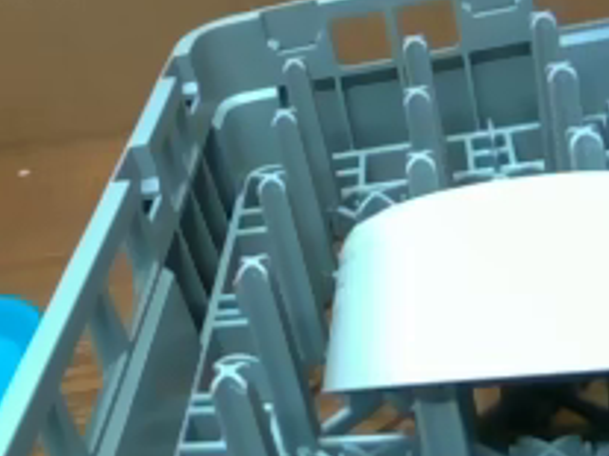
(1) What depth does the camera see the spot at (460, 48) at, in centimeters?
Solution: approx. 47.4 cm
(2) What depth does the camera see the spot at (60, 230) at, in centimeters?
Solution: approx. 55.0 cm
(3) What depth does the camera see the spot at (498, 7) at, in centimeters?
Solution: approx. 46.5 cm
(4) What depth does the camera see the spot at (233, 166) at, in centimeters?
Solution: approx. 49.1 cm
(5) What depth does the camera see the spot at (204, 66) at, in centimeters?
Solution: approx. 47.4 cm
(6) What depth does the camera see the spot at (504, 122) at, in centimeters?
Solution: approx. 49.0 cm
